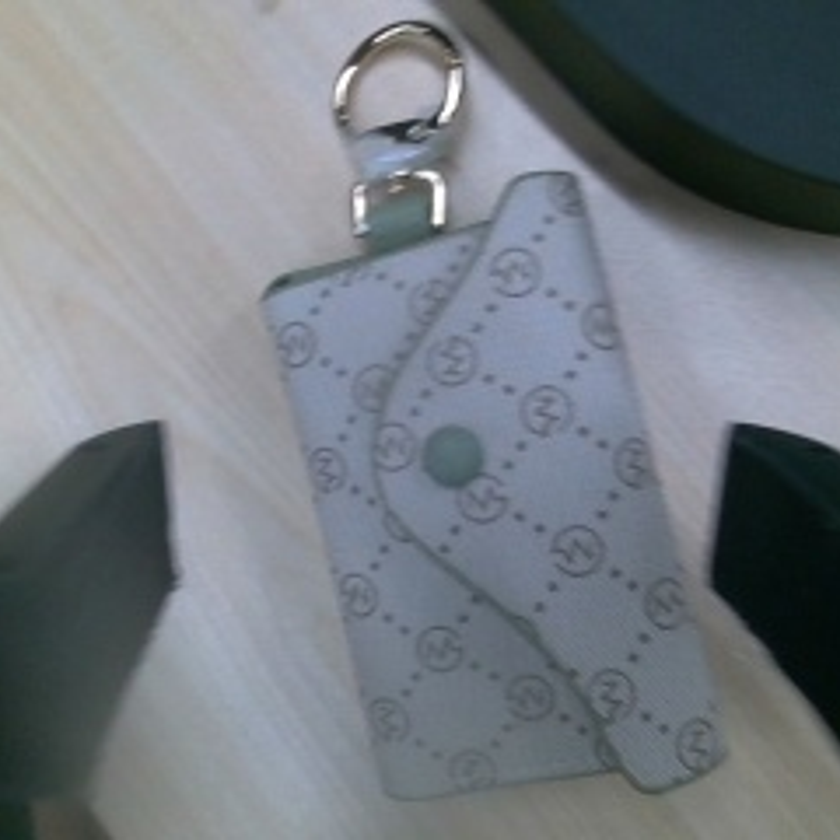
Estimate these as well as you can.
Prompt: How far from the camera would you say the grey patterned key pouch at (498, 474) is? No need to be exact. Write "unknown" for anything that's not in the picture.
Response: ~5 inches

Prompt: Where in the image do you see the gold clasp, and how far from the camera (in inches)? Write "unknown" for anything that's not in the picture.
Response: (397, 89), 6 inches

